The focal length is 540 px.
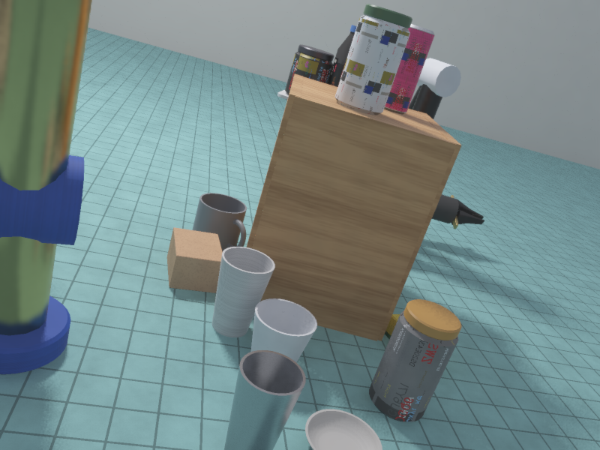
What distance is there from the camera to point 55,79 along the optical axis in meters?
0.481

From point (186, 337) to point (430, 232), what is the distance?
35.57 inches

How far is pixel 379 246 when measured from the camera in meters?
0.817

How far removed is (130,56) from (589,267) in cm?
217.8

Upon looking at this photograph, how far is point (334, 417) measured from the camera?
2.171 ft

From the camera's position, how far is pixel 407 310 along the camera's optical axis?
2.245 ft

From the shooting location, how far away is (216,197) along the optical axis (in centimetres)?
103.3

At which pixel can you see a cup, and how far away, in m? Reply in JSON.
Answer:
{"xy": [262, 406], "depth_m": 0.524}

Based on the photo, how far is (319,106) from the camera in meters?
0.742

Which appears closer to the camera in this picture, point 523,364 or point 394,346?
point 394,346

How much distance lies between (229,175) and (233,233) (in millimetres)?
462

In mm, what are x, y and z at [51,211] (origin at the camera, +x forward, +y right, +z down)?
(544, -249, -14)

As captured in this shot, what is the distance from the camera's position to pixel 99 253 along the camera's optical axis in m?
0.879

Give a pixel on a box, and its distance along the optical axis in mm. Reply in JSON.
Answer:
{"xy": [193, 260], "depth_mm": 836}

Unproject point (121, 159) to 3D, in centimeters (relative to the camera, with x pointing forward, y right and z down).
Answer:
(130.4, -42.9, -15.7)

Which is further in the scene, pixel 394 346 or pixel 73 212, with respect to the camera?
pixel 394 346

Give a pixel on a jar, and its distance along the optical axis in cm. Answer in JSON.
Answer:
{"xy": [373, 60], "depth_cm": 74.4}

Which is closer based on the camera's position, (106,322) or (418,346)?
(418,346)

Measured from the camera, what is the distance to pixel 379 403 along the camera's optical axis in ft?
2.332

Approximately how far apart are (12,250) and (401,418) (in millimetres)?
503
